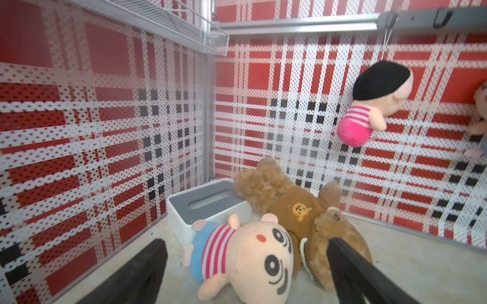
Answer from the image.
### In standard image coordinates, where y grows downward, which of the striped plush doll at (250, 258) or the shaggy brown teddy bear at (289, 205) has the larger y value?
The striped plush doll

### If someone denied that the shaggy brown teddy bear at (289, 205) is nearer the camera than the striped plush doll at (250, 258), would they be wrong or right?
Right

